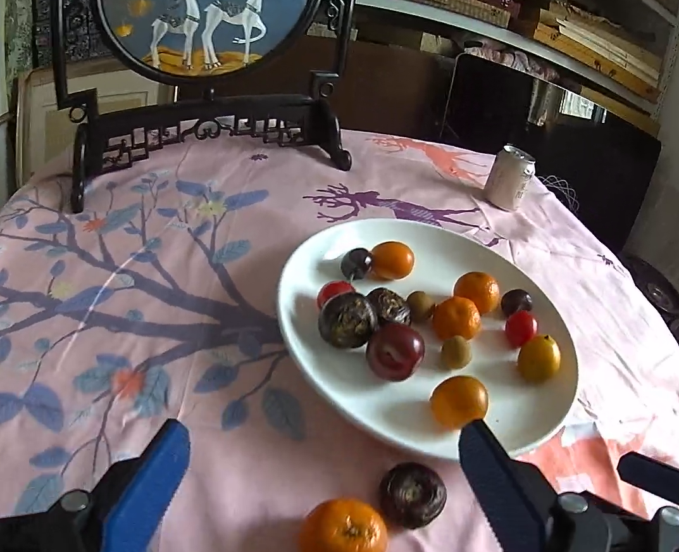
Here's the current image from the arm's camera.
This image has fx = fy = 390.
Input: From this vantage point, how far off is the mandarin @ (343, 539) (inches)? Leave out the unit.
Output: 6.0
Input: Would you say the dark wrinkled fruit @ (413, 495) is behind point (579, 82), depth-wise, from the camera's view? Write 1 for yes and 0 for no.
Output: 0
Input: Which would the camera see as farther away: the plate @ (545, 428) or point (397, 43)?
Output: point (397, 43)
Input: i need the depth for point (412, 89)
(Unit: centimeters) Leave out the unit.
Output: 112.9
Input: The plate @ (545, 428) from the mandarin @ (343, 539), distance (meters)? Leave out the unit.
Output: 0.156
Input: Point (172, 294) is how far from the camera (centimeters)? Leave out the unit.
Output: 30.6
